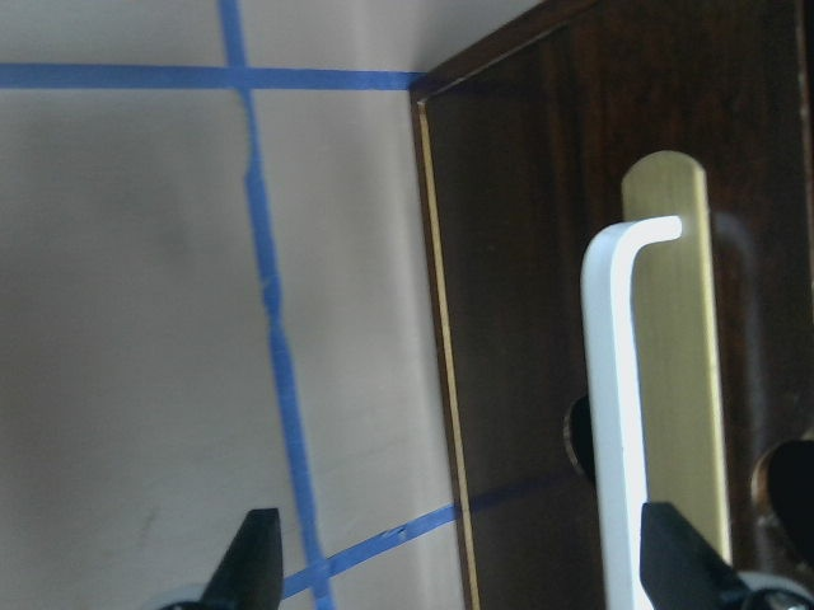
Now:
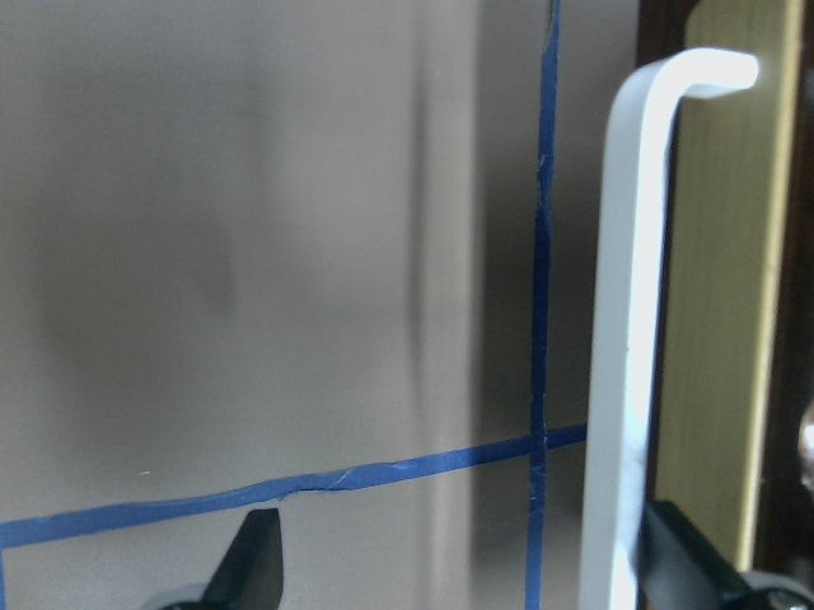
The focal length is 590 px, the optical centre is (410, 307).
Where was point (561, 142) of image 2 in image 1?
[287, 259]
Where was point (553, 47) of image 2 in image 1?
[257, 166]
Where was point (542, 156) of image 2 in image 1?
[266, 278]
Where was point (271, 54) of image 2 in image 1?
out of view
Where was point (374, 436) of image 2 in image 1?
out of view
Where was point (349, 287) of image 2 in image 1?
[46, 469]
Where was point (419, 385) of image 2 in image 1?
[158, 548]
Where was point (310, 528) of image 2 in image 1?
out of view
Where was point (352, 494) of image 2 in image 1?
out of view
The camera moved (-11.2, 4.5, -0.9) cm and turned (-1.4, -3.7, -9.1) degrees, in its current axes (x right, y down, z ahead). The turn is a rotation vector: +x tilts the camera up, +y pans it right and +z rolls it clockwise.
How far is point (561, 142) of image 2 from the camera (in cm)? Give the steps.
Match in image 1: (287, 259)
Lens distortion: small
Without the rotation = (287, 259) rotated by (1.4, 3.7, 9.1) degrees = (336, 229)
Disparity in x = 336 - 561 = -225 px
Pixels from centre = 336 - 410 = -74 px
Depth = (focal length * move right - pixels from centre * move ahead) / disparity = (590 * (-11.2) - (-74) * (-0.9)) / (-225) = (-6608 - 66.6) / (-225) = -6674.6 / (-225) = 29.7 cm
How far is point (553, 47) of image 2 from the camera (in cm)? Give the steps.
Match in image 1: (257, 166)
Lens distortion: small
Without the rotation = (257, 166) rotated by (1.4, 3.7, 9.1) degrees = (321, 133)
Disparity in x = 321 - 553 = -232 px
Pixels from centre = 321 - 410 = -89 px
Depth = (focal length * move right - pixels from centre * move ahead) / disparity = (590 * (-11.2) - (-89) * (-0.9)) / (-232) = (-6608 - 80.1) / (-232) = -6688.1 / (-232) = 28.8 cm
